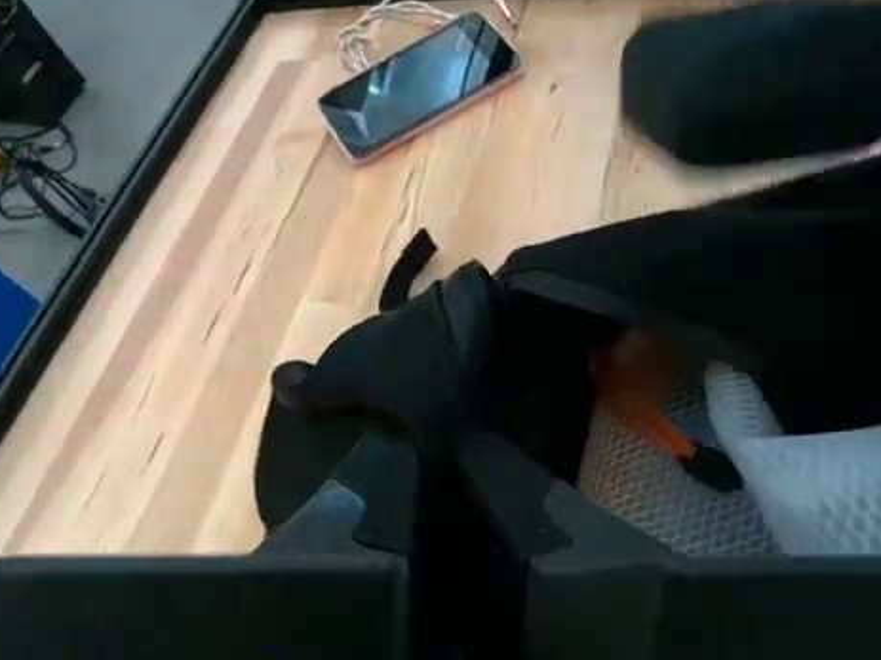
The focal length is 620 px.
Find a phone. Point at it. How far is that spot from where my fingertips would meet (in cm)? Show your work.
Where the fingertips would meet: pixel (429, 430), depth ≈ 11.0 cm
Phone: pixel (457, 63), depth ≈ 47.4 cm
Forward = object depth - fingertip depth = 47.4 - 11.0 = 36.4 cm
Right of the fingertips ≈ 5.6 cm
Down from the fingertips ≈ -21.9 cm
Total distance = √(forward² + right² + down²) = √(36.4² + 5.6² + (-21.9)²) = 42.8 cm
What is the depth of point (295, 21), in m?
0.60
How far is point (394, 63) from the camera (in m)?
0.49
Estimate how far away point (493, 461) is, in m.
0.08
